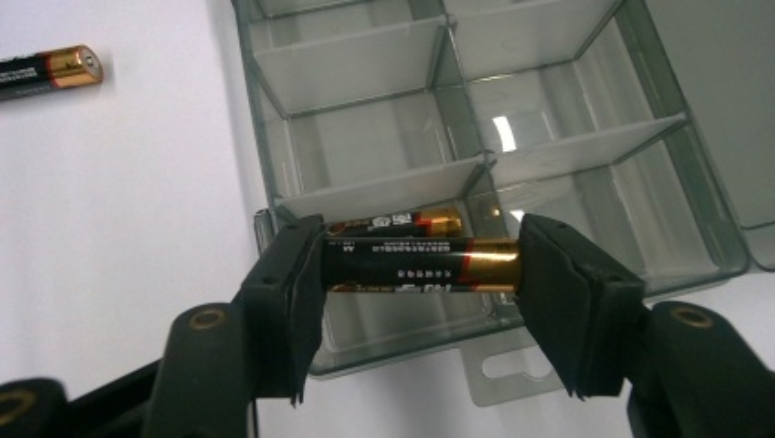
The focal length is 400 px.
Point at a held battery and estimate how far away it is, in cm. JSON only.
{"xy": [415, 265], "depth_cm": 8.4}
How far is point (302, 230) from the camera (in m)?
0.088
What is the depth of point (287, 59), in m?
0.128
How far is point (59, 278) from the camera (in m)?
0.151
